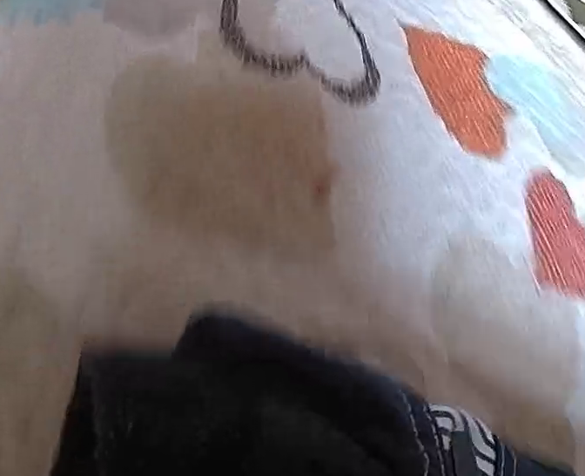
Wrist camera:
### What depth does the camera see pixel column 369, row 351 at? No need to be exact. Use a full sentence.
Pixel column 369, row 351 has a depth from the camera of 21 cm.

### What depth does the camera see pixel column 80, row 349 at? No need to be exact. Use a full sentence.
Pixel column 80, row 349 has a depth from the camera of 17 cm.

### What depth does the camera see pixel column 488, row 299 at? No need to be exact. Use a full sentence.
Pixel column 488, row 299 has a depth from the camera of 26 cm.

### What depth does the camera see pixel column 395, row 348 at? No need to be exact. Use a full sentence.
Pixel column 395, row 348 has a depth from the camera of 22 cm.

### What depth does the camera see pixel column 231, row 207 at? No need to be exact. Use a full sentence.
Pixel column 231, row 207 has a depth from the camera of 21 cm.

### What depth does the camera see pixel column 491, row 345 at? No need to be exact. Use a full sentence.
Pixel column 491, row 345 has a depth from the camera of 24 cm.

